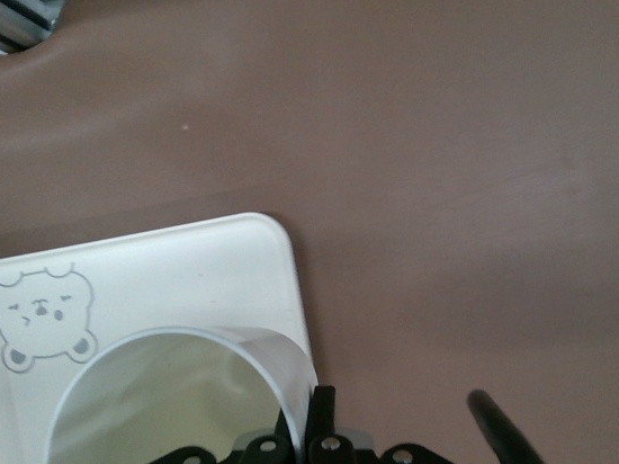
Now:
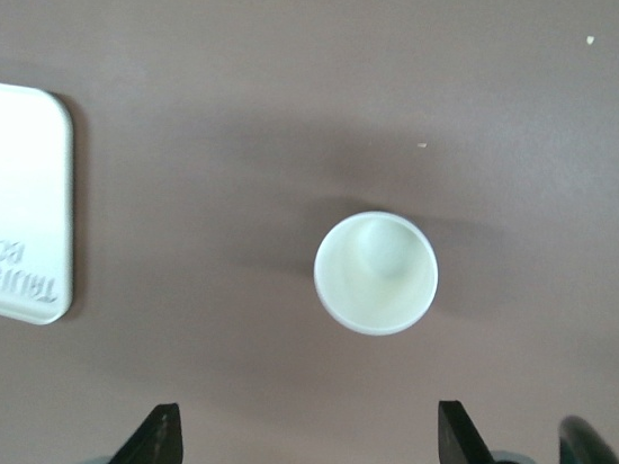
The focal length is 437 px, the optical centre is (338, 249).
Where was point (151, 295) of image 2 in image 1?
[419, 392]
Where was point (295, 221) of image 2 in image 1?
[562, 252]
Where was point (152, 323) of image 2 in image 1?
[428, 424]
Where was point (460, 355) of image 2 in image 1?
out of view
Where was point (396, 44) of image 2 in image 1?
[611, 57]
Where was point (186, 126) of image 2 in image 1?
[417, 199]
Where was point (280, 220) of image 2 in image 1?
[546, 257]
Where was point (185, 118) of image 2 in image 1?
[413, 191]
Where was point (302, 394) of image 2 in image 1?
out of view
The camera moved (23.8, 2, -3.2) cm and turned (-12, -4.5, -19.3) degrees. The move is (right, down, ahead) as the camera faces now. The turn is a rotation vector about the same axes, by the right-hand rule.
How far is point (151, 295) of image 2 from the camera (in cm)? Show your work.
Match in image 1: (419, 392)
Lens distortion: small
Corrected for the turn = (419, 392) rotated by (12, 4.5, 19.3) degrees = (414, 322)
Parallax in x = 414 − 151 = 263 px
Pixels from centre = 414 − 338 = 76 px
Depth = (focal length × move right − pixels from centre × move ahead) / parallax = (437 × 23.8 − 76 × (-3.2)) / 263 = (10400.6 − (-243.2)) / 263 = 10643.8 / 263 = 40.5 cm
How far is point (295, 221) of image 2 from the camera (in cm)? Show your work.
Match in image 1: (562, 252)
Lens distortion: small
Corrected for the turn = (562, 252) rotated by (12, 4.5, 19.3) degrees = (608, 243)
Parallax in x = 608 − 295 = 313 px
Pixels from centre = 608 − 338 = 270 px
Depth = (focal length × move right − pixels from centre × move ahead) / parallax = (437 × 23.8 − 270 × (-3.2)) / 313 = (10400.6 − (-864)) / 313 = 11264.6 / 313 = 36.0 cm
